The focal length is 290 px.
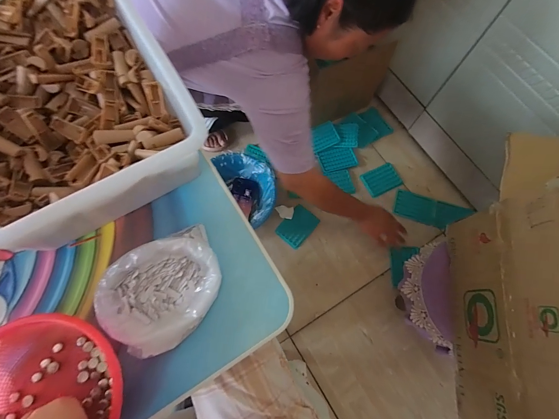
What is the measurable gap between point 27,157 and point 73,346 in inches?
9.36

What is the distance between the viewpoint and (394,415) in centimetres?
75.3

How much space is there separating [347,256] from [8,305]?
0.761 metres

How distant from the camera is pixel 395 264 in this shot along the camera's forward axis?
34.50 inches

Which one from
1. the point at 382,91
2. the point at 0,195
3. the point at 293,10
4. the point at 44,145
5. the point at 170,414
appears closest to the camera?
the point at 0,195

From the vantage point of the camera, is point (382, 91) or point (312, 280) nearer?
point (312, 280)

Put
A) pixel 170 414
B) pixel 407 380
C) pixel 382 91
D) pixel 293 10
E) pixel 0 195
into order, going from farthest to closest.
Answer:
pixel 382 91
pixel 407 380
pixel 170 414
pixel 293 10
pixel 0 195

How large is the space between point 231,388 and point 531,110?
2.716 ft

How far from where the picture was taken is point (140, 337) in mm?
327

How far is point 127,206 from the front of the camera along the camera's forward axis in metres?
0.389

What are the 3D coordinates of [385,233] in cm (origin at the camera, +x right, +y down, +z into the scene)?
(31.3, 7.1, 84.6)

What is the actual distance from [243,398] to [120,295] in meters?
0.207

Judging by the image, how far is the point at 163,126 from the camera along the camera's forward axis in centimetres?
38.0

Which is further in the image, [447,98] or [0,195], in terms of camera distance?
[447,98]

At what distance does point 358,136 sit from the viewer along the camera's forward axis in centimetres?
102.5

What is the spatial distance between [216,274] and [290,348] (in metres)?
0.565

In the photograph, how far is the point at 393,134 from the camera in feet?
3.413

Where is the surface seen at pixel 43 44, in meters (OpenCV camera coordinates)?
(-0.318, -0.223, 0.385)

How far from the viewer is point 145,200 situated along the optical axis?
1.321ft

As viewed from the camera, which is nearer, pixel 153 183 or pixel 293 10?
pixel 153 183

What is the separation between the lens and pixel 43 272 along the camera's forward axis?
1.227ft

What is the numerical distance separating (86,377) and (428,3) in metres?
1.027

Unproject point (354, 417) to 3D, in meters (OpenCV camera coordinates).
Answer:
(0.195, 0.540, 0.742)
